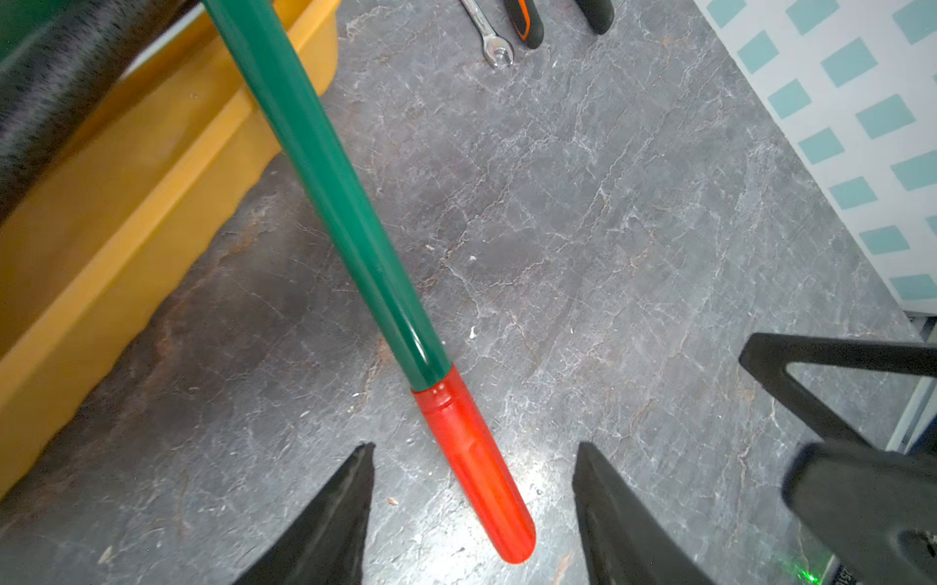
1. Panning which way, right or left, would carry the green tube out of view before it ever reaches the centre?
right
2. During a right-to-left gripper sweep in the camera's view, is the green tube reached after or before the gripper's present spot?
after
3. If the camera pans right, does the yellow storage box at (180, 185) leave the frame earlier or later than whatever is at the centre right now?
earlier
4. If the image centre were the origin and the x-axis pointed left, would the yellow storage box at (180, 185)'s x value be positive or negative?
positive
